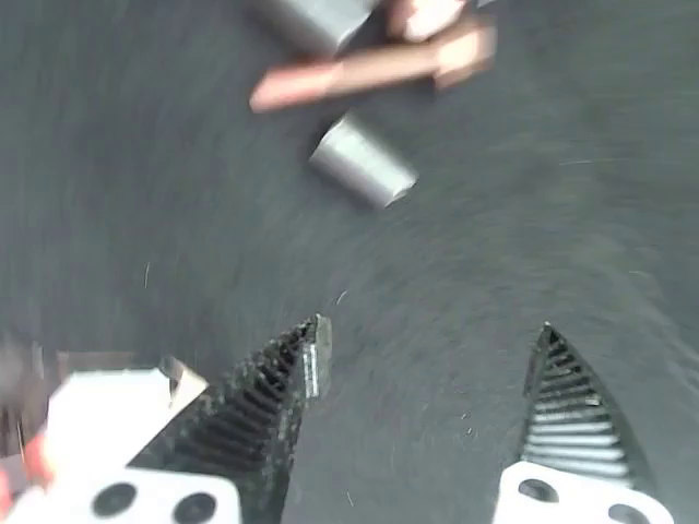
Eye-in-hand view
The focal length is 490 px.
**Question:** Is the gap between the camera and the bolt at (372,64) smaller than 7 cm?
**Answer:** No.

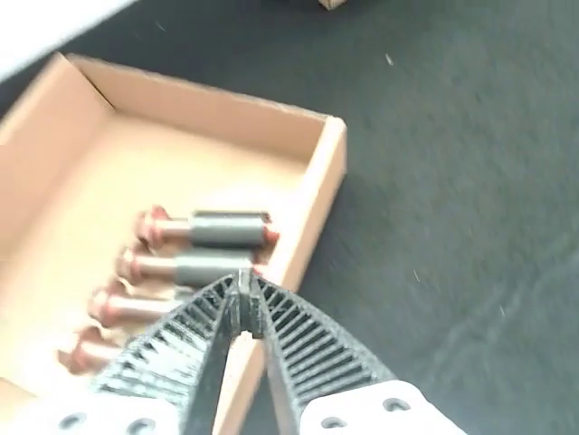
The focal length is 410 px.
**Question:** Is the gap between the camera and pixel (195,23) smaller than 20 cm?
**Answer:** No.

